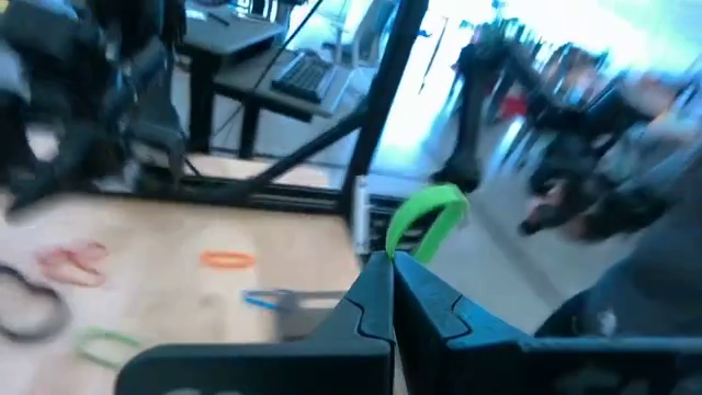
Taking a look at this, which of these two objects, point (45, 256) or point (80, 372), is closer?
point (80, 372)

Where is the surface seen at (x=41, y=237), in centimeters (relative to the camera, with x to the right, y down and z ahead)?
(-43.5, 5.0, 48.9)

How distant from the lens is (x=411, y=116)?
4097mm

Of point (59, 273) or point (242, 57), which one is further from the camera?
point (242, 57)

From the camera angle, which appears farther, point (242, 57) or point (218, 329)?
point (242, 57)

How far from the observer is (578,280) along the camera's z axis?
2.43m

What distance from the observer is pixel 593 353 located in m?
0.03

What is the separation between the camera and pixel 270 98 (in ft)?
3.33

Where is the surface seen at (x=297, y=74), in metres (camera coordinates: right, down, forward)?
(-0.178, -0.403, 1.123)

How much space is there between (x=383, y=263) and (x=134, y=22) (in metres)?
0.32

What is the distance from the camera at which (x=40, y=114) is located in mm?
270

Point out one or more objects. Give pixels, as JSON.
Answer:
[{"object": "green rubber band", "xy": [428, 223]}]

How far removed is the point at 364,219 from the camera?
2.264 feet

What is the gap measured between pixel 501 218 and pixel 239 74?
2.42 m

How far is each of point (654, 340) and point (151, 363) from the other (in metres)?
0.05

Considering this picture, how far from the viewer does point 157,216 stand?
58.7 centimetres

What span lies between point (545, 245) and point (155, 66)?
293.8 centimetres

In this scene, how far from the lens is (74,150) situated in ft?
0.83
